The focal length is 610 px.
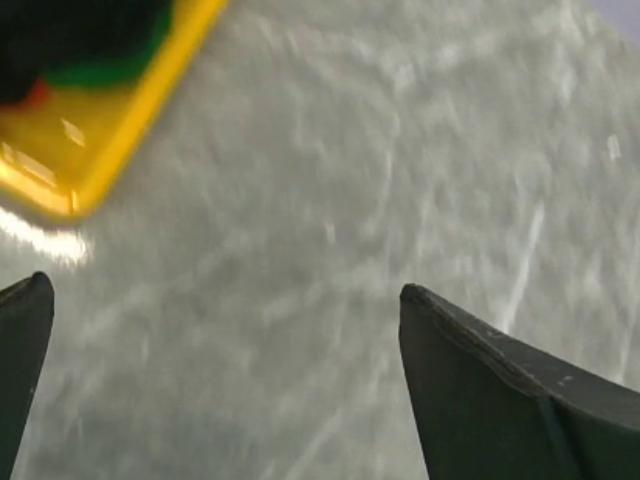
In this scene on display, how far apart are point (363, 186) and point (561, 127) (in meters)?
0.178

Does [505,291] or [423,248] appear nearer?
[423,248]

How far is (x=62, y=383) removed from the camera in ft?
0.984

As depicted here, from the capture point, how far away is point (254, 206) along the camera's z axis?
13.97 inches

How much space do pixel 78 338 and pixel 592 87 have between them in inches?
16.37

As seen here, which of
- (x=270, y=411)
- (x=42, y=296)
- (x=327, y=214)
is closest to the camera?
(x=42, y=296)

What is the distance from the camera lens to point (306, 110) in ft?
1.228

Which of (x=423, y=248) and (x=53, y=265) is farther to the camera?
(x=423, y=248)

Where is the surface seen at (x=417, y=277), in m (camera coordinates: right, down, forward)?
(0.062, 0.024, 0.402)

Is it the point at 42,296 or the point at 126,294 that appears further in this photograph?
the point at 126,294

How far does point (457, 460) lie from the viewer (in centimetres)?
11.3

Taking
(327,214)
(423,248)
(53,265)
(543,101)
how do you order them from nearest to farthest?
(53,265) < (327,214) < (423,248) < (543,101)

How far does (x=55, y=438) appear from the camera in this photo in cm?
29.6

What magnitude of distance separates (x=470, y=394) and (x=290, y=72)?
298mm

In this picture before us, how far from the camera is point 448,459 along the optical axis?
11.8cm

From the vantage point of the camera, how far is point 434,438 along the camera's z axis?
12.6 centimetres

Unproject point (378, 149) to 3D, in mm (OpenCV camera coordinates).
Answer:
(37, -59, 396)

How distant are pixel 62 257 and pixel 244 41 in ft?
0.545

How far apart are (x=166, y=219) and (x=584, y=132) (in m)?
0.328

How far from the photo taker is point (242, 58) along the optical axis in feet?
1.175

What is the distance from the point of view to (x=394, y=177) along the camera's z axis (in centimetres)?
40.0

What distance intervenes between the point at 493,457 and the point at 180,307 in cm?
25.6

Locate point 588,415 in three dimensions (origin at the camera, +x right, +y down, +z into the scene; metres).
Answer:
(0.032, 0.021, 0.077)
